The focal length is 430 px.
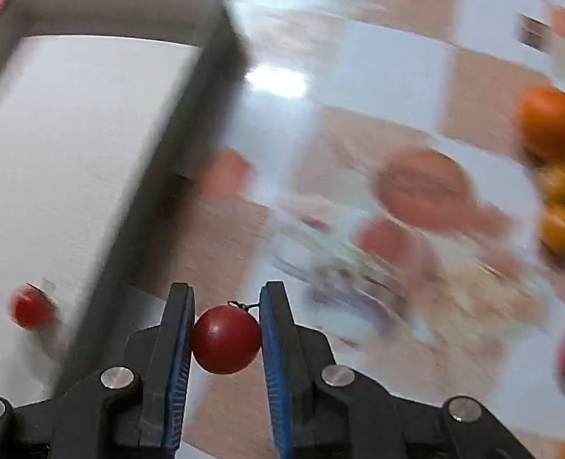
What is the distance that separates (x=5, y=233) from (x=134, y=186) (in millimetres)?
117

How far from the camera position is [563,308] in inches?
6.89

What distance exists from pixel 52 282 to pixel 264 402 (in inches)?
5.29

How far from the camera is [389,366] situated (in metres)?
0.184

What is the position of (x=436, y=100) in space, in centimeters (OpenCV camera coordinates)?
(8.5, -6.8, 21.3)

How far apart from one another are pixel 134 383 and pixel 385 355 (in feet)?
0.454

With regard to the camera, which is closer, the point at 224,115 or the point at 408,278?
the point at 408,278

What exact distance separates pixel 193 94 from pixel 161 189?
0.176 ft

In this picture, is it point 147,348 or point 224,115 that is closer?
point 147,348

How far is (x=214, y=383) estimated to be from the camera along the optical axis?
0.194m

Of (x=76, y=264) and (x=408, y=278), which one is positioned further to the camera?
(x=76, y=264)

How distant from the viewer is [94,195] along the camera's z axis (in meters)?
0.226

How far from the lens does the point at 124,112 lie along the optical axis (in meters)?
0.239

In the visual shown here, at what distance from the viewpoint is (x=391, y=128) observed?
0.698ft

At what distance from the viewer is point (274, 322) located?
10.1 cm

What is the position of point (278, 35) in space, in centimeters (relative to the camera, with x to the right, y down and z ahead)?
(0.0, -11.7, 23.9)

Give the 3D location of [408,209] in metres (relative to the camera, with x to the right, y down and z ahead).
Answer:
(0.062, -0.009, 0.201)

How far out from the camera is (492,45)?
0.216m

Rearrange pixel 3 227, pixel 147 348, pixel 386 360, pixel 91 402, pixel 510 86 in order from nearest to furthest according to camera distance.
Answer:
1. pixel 91 402
2. pixel 147 348
3. pixel 386 360
4. pixel 510 86
5. pixel 3 227

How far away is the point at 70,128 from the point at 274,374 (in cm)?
22.6

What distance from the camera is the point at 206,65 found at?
21.6 centimetres

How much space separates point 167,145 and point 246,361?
129 millimetres

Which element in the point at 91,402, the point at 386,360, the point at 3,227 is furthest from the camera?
the point at 3,227
